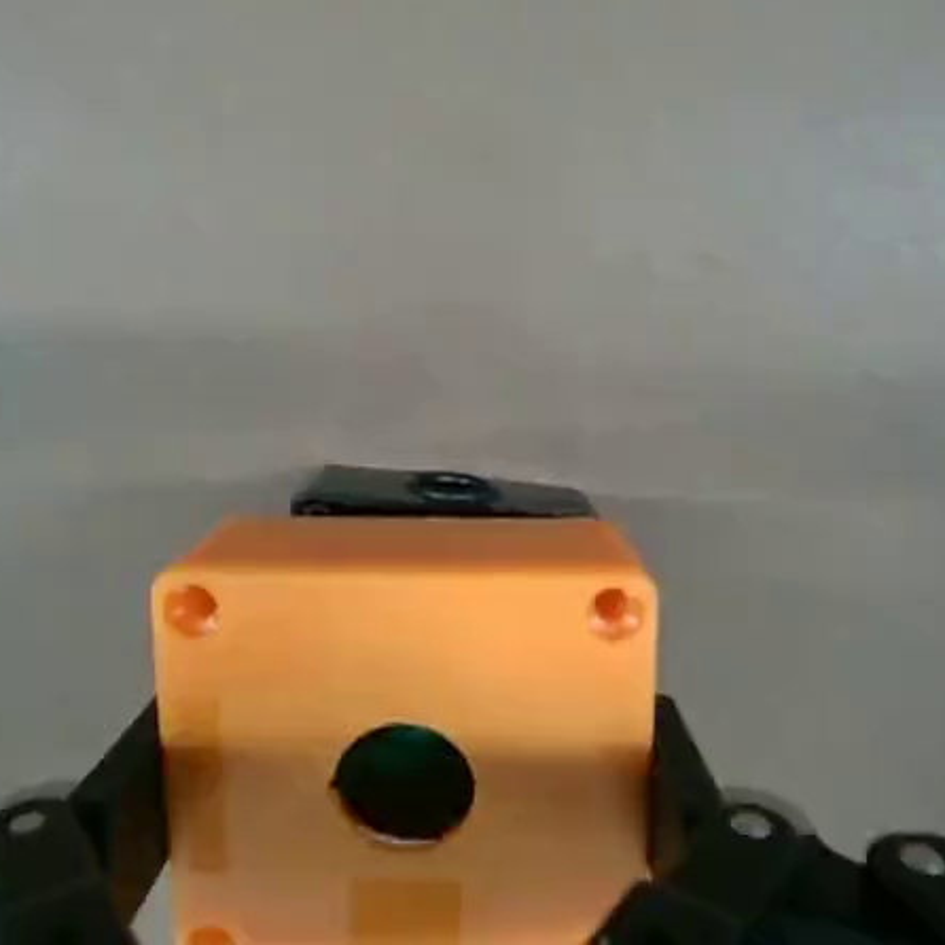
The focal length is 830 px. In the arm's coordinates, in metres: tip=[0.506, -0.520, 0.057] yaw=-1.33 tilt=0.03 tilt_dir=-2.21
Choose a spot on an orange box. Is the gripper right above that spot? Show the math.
Orange box: at (403, 732)
Where the gripper would land: (419, 714)
Error right in the image ≈ 0.000 m
Error up in the image ≈ 0.011 m (as if seen from straight overhead; perspective puts the point's pixel below the landing spot)
Image right, in the arm's axes = (cos(yaw), sin(yaw)) = (cos(-1.33), sin(-1.33)) = (0.238, -0.971)
Image up, in the arm's axes = (-sin(yaw), cos(yaw)) = (0.971, 0.238)
Move = error right · image right + error up · image up = 0.000 · (0.238, -0.971) + 0.011 · (0.971, 0.238) = (0.011, 0.003) m
Target = tip + move = (0.506, -0.520) + (0.011, 0.003) = (0.517, -0.517) m
Distance to move = √(0.011² + 0.003²) = 0.011 m
Lined up (within 0.02 m)? 0.011 < 0.02, so yes
